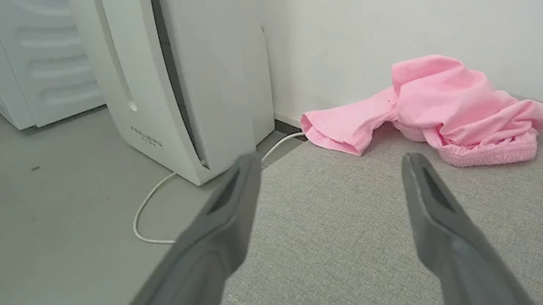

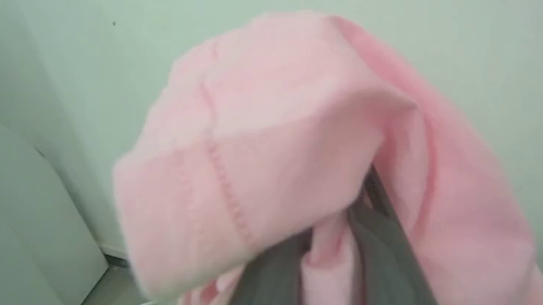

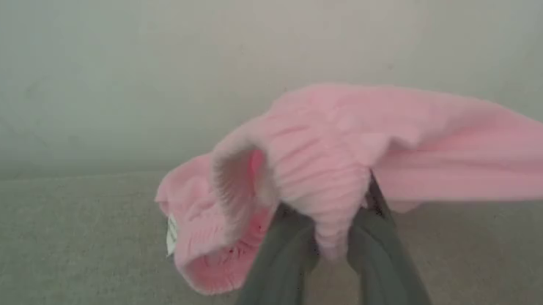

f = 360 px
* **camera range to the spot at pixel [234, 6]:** 32.5 cm
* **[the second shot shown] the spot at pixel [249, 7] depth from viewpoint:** 44.2 cm
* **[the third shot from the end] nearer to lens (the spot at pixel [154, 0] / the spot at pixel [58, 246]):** the spot at pixel [154, 0]
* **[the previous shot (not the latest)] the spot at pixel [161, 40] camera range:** 53.5 cm
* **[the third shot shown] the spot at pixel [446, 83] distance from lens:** 46.1 cm
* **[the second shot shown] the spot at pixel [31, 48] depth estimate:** 67.9 cm
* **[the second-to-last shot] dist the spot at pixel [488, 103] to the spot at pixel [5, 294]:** 82.5 cm
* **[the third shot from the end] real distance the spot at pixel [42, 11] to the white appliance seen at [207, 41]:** 67.7 cm
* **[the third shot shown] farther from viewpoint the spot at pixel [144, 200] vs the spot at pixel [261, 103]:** the spot at pixel [261, 103]
